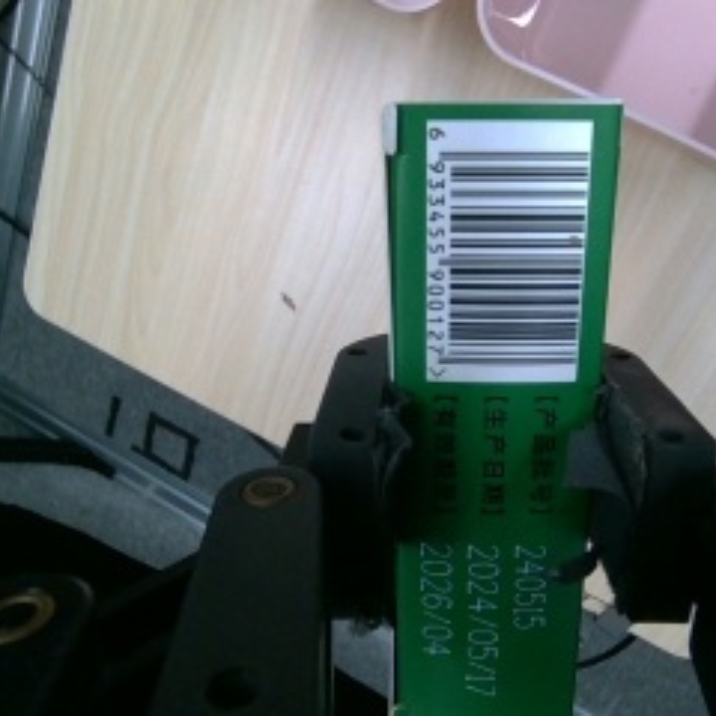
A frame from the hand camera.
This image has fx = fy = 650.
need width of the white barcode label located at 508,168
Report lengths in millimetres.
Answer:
Approximately 21mm
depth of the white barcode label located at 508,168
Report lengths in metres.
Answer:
Approximately 0.083m
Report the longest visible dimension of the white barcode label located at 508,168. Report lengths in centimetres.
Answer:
Approximately 3.5cm
